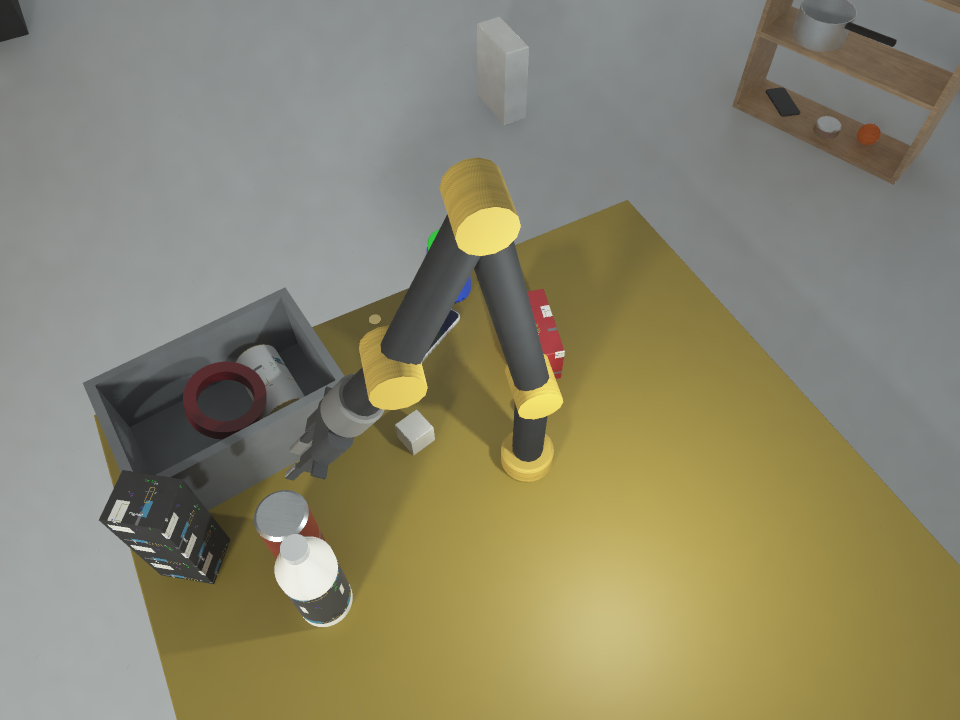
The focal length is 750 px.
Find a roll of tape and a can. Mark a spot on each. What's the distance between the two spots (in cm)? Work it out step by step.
Roll of tape: at (219, 374), depth: about 103.8 cm
Can: at (284, 519), depth: about 89.4 cm
Gap in the image plane: about 21.4 cm
Depth gap = 103.8 - 89.4 = 14.4 cm
Distance = sqrt(gap in the image plane^2 + depth gap^2) = sqrt(21.4^2 + 14.4^2) = 25.8 cm
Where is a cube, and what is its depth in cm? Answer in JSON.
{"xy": [415, 432], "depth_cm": 105.2}
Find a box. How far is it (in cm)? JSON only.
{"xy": [166, 526], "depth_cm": 82.5}
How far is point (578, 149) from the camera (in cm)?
256.0
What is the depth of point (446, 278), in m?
0.650
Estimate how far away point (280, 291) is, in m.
1.094
